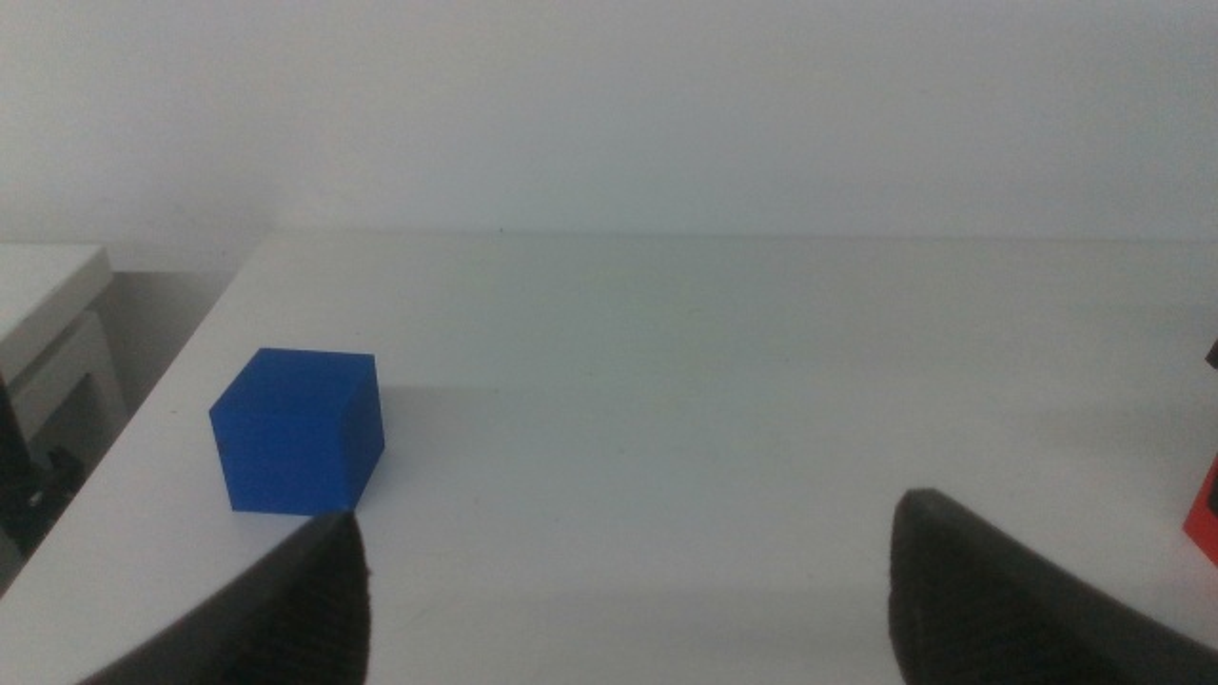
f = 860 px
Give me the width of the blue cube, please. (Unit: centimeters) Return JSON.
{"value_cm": 7.1}
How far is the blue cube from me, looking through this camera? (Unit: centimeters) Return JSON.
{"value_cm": 34.3}
